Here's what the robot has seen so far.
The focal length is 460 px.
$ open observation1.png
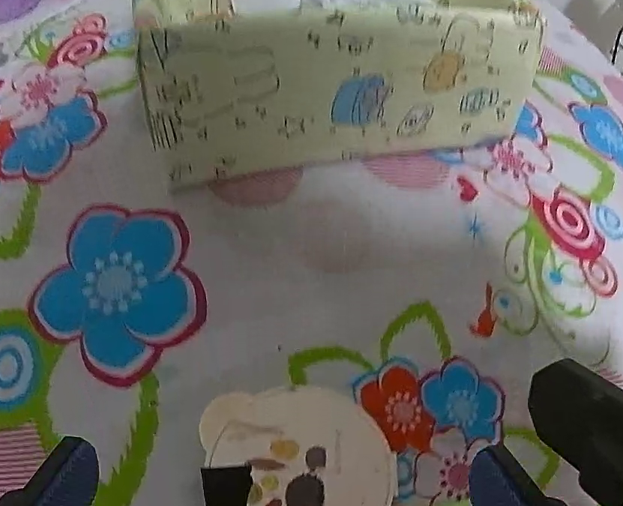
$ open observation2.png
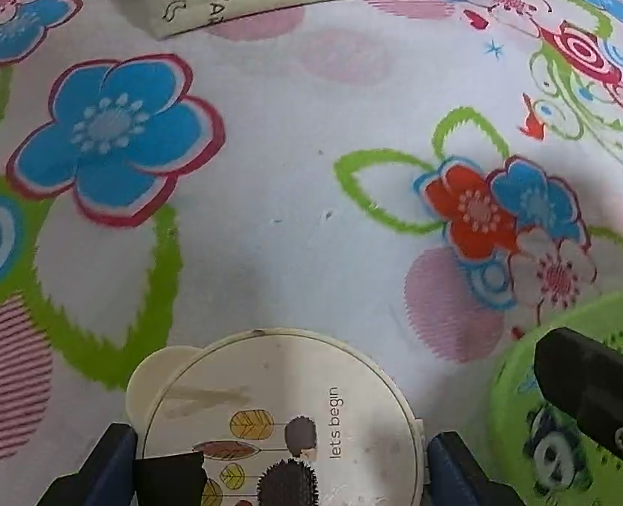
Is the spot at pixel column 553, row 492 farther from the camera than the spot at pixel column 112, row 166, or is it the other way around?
the spot at pixel column 112, row 166
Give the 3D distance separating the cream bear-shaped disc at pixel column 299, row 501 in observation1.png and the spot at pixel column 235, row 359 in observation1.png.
6.6 centimeters
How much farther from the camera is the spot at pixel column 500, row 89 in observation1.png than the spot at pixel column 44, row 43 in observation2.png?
3.1 centimeters
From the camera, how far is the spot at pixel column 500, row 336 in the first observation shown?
20.8 centimeters
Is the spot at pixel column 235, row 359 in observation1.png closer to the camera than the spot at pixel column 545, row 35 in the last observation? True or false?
true
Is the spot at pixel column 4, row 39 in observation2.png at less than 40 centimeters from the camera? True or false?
true
